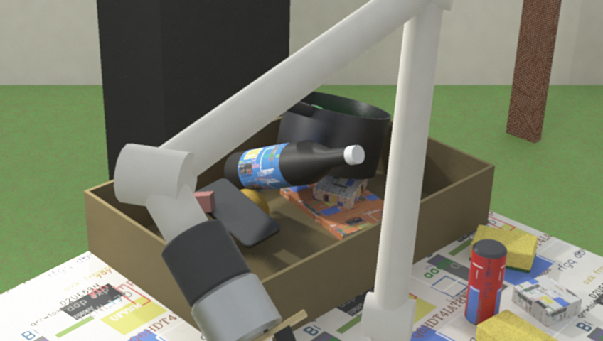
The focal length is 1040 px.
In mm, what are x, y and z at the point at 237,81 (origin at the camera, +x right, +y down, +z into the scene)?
(-192, -266, 3083)

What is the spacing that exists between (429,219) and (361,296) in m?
0.185

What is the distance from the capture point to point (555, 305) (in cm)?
162.9

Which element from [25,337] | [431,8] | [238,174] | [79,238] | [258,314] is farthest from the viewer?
[79,238]

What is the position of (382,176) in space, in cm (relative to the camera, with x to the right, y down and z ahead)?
(16.0, 1.2, 204.8)

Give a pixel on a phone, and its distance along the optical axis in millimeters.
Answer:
(240, 214), 1758 millimeters

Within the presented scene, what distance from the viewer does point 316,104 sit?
6.593 feet

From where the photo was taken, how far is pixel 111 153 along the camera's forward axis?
313.8cm

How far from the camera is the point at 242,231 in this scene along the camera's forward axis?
1729 millimetres

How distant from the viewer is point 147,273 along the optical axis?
1.658m

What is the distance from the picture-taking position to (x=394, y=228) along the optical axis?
1.343 metres

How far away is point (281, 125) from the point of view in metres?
1.911

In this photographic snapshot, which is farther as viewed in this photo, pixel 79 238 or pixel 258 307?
pixel 79 238

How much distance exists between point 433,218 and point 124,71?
143.6 centimetres

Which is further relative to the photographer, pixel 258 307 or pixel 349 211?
pixel 349 211

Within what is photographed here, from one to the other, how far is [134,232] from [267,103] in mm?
627

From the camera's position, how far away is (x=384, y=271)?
136.1 centimetres

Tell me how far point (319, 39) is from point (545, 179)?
2860mm

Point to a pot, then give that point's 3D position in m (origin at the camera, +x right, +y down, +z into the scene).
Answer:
(338, 129), at (0.066, -0.072, 1.830)
